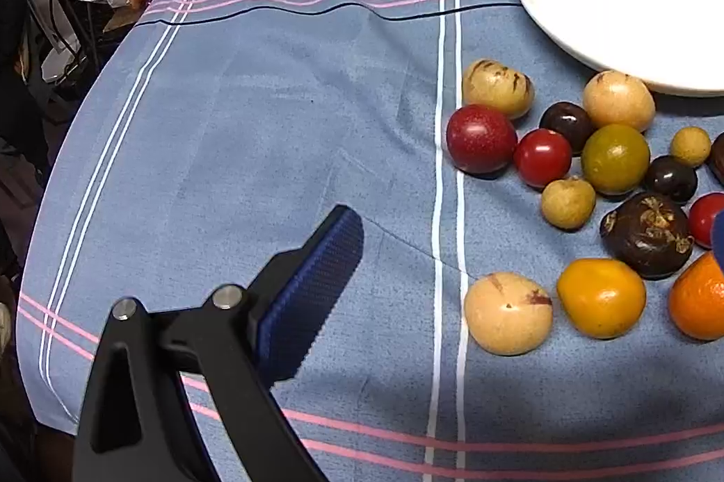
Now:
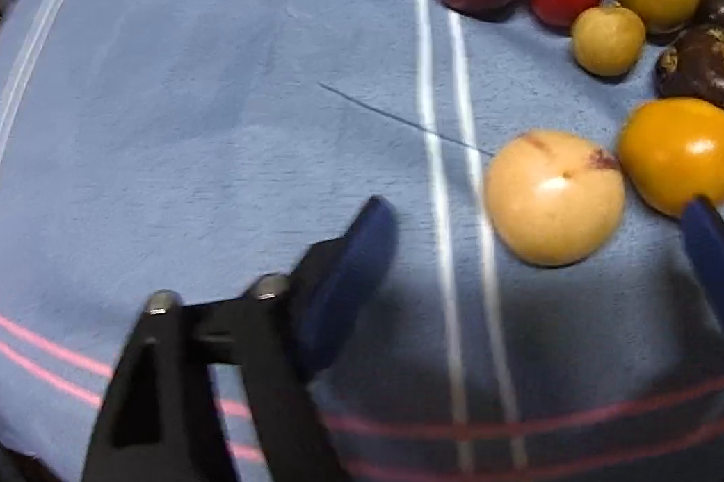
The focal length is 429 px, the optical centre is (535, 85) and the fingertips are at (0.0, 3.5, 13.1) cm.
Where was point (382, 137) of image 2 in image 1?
[405, 261]
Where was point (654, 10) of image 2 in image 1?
[604, 182]
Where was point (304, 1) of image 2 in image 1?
[355, 148]
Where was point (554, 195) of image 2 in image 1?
[500, 318]
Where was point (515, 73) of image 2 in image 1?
[496, 226]
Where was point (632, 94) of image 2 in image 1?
[583, 242]
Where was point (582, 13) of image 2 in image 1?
[549, 184]
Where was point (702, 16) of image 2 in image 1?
[648, 181]
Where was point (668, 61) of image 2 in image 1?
[608, 222]
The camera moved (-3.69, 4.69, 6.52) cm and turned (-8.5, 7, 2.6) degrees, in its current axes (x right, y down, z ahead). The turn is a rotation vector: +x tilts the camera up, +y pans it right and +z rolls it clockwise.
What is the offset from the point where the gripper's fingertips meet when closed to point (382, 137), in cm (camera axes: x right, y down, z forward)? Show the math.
Match in image 1: (405, 261)
Lens distortion: too large to triangulate
Depth: about 13.7 cm
Right of the camera: about -5.2 cm
Down from the camera: about 1.8 cm
From the fingertips = (right, down, depth) - fingertips = (-5.2, 1.8, 13.7) - (0.0, 3.5, 13.1) = (-5.2, -1.7, 0.6) cm
Between the fingers? no
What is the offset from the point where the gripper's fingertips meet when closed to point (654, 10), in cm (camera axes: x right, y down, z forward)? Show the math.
Match in image 1: (604, 182)
Lens distortion: small
With the camera's turn undone = (604, 182) rotated by (8.5, -7, -2.6) degrees = (553, 114)
Parallax in y = 114 - 10 = 104 px
Pixels from centre = 114 - 85 = 29 px
Depth = (focal length * move down - pixels from centre * move ahead) / parallax = (429 * 4.69 - 29 * 6.52) / 104 = (2012.01 - 189.08) / 104 = 1822.93 / 104 = 17.5 cm
Right of the camera: about 5.0 cm
Down from the camera: about -3.2 cm
From the fingertips = (right, down, depth) - fingertips = (5.0, -3.2, 17.5) - (0.0, 3.5, 13.1) = (5.0, -6.7, 4.4) cm
Between the fingers? no
